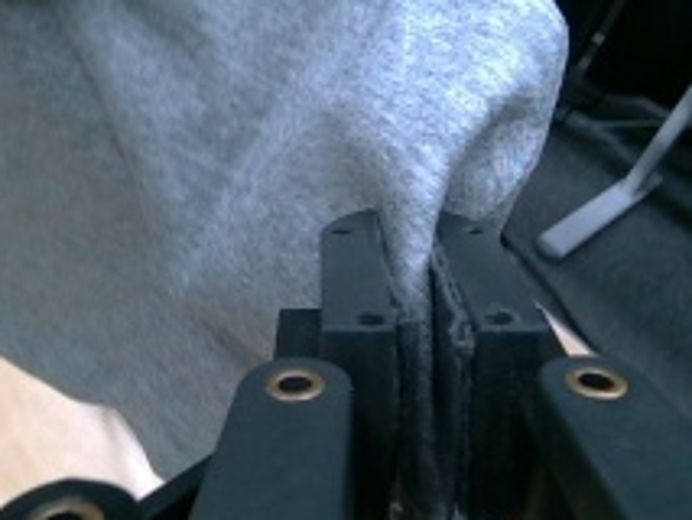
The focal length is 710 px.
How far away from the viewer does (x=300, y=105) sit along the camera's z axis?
0.133m

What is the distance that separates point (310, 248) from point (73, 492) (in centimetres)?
7.5

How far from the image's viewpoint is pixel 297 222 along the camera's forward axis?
0.421ft

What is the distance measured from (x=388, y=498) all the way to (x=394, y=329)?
0.78 inches

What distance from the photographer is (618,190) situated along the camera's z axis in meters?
1.672

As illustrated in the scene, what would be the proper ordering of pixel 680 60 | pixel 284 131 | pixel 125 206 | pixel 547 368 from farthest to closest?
pixel 680 60 > pixel 125 206 > pixel 284 131 > pixel 547 368

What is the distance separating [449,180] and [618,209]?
164.0 cm

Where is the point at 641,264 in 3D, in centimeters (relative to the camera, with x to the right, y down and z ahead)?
(65.3, 0.9, 156.6)

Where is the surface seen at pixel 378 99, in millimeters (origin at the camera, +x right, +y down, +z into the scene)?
(5, -25, 107)

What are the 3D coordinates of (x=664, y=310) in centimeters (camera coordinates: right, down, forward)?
(66.6, 10.4, 148.7)

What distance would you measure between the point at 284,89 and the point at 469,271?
0.066 meters

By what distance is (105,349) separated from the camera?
188 mm

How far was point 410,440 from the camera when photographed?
9.2 centimetres

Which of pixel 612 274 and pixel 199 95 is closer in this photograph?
pixel 199 95

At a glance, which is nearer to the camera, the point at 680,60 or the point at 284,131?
the point at 284,131

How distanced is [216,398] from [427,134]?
97 millimetres

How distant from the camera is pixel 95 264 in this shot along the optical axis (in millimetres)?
178

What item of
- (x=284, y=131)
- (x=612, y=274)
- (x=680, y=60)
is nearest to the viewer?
(x=284, y=131)

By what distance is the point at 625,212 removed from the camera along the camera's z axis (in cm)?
167.3

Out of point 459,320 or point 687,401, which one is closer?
point 459,320

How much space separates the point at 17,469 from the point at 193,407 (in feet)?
0.790

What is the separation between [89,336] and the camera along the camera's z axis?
7.42 inches

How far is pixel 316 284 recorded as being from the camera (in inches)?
4.97
